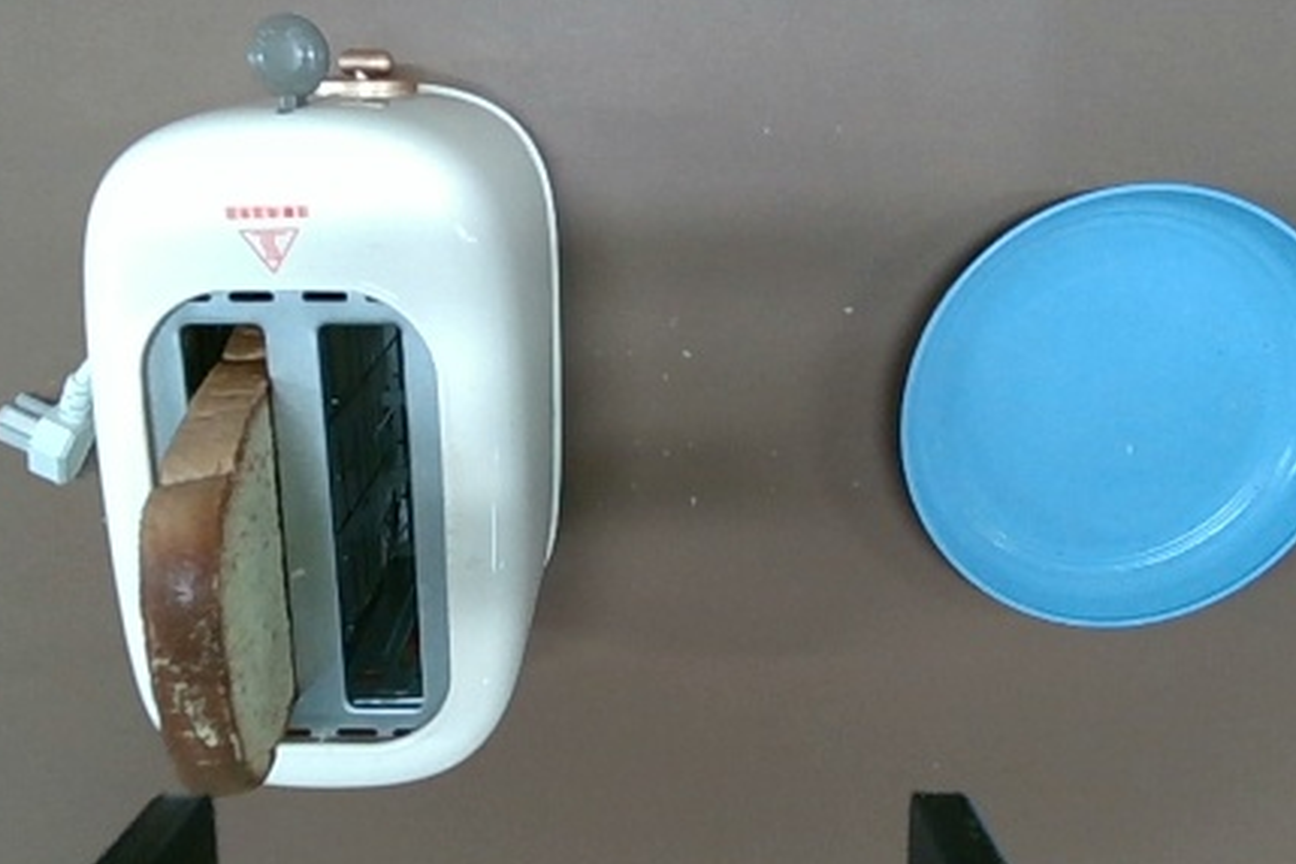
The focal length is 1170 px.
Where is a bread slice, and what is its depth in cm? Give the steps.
Location: (212, 515)
Edges: (198, 392), (230, 792)
Size in pixels = √((230 − 198)² + (792 − 392)²) = 401 px
Physical size ≈ 11.2 cm
Distance = focal length × physical size / size in pixels = 1170 × 11.2 / 401 = 32.7 cm
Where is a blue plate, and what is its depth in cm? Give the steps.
Location: (1131, 409)
Edges: (1131, 188), (1131, 623)
Size in pixels = 623 − 188 = 435 px
Physical size ≈ 19.7 cm
Distance = focal length × physical size / size in pixels = 1170 × 19.7 / 435 = 53.0 cm
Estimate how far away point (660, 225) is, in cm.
50.3
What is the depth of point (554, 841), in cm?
58.5
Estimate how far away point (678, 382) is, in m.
0.521
